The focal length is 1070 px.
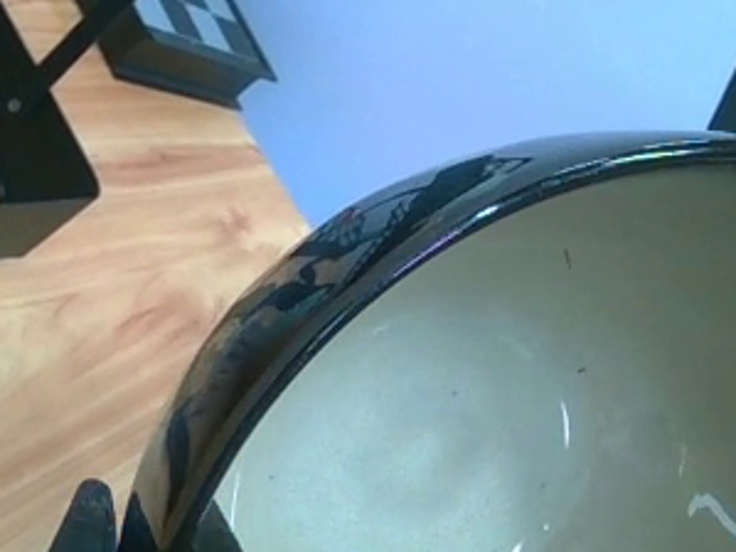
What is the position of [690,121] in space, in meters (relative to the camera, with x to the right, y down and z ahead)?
(0.206, -0.099, 0.768)

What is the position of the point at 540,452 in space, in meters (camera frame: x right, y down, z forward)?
(0.026, 0.027, 0.170)

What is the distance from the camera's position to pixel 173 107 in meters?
0.73

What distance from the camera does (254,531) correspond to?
15.9 centimetres

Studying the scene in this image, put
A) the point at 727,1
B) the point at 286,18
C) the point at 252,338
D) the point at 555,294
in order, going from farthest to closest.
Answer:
the point at 286,18
the point at 727,1
the point at 555,294
the point at 252,338

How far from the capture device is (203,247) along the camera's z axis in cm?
66.0

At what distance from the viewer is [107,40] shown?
684mm

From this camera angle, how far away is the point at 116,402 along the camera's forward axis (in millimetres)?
499

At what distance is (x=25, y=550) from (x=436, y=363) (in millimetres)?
291

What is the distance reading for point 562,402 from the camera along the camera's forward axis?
166 mm

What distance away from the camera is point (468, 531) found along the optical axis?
0.17m

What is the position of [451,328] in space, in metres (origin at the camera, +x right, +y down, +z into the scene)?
(0.011, 0.008, 0.160)

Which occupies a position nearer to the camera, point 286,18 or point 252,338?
point 252,338

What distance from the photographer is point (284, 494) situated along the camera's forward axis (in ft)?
0.53

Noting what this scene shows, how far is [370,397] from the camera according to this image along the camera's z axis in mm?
164

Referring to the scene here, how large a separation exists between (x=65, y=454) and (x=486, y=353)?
1.082 ft

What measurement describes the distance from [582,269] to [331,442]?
0.04m

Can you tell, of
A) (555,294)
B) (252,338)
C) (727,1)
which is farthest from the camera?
(727,1)

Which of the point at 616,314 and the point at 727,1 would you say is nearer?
the point at 616,314

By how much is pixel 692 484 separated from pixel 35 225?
12.89 inches

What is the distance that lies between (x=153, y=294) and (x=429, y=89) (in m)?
0.32

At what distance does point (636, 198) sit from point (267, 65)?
0.70m
